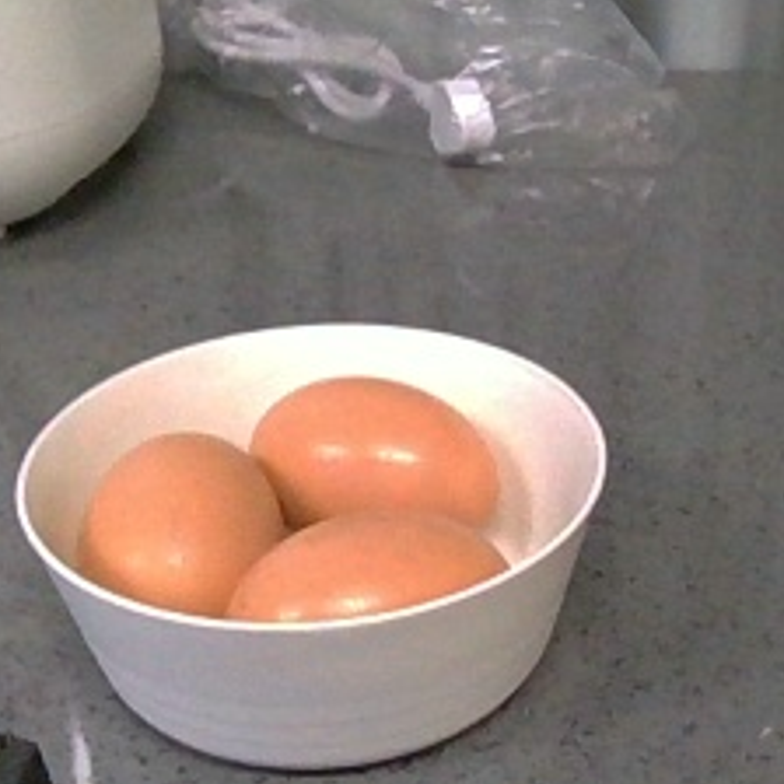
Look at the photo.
From this photo, how wide is the bowl? I need it in inches. Digits only.
4.2
How far does the camera sit from the bowl? I need it in inches. Digits only.
9.9
